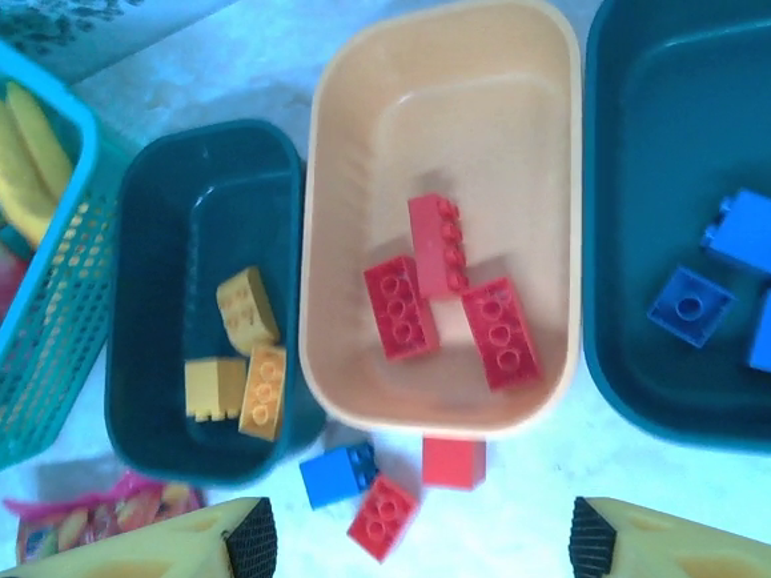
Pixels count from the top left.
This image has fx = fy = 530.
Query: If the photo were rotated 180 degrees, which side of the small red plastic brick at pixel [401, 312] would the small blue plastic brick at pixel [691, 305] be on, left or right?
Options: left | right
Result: left
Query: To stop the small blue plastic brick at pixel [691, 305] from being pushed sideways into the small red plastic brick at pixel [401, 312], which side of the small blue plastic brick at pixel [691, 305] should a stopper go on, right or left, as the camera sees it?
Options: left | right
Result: left
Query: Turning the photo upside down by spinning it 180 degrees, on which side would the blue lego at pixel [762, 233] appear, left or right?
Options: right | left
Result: left
